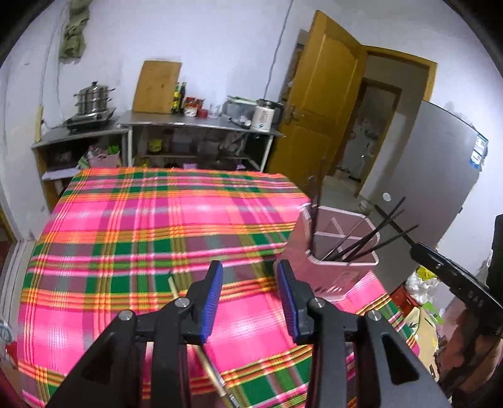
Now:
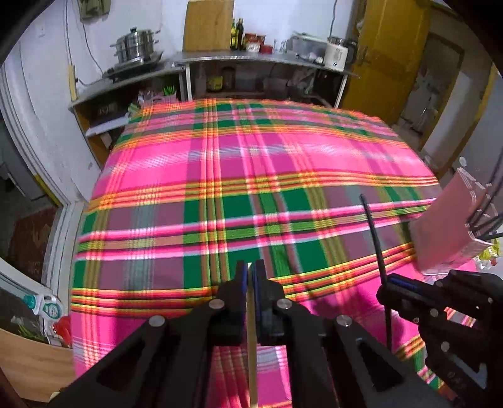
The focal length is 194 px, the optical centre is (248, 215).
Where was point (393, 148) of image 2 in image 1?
[280, 200]
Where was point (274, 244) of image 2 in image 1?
[140, 274]
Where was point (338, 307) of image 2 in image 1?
hidden
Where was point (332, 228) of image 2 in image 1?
[186, 265]
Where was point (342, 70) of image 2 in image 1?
[267, 131]
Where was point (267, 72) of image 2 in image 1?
[202, 135]
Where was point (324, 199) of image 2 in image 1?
[184, 245]
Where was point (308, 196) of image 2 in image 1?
[172, 244]
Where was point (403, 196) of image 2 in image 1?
[274, 240]
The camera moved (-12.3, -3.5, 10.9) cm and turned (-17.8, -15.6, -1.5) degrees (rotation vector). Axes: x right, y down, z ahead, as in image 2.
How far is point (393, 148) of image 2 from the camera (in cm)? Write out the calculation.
Match in image 1: (280, 200)
Lens distortion: too large to triangulate
Estimated depth ≈ 37.4 cm
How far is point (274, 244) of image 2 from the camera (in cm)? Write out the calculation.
Match in image 1: (140, 274)
Lens distortion: too large to triangulate
Estimated depth ≈ 21.1 cm
